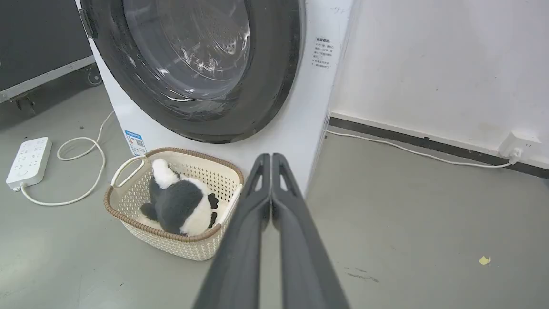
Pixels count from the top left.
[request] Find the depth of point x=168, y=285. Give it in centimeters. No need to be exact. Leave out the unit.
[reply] 53
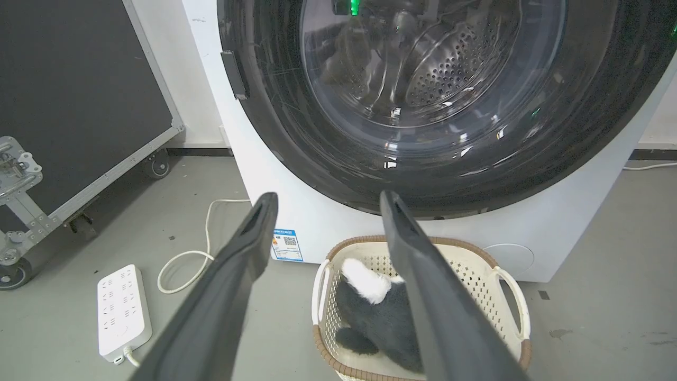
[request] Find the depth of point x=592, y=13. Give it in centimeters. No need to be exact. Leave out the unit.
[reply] 25
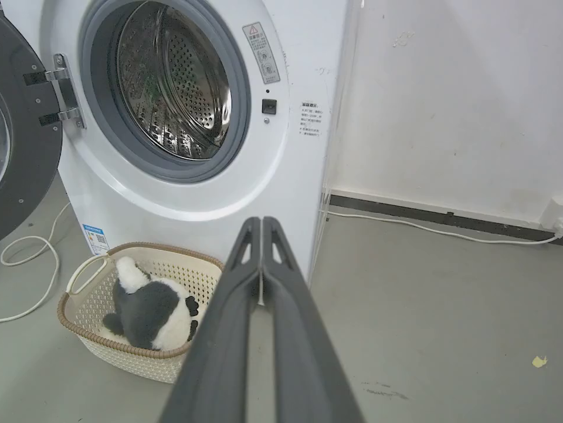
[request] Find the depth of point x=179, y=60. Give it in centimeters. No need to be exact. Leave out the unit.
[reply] 72
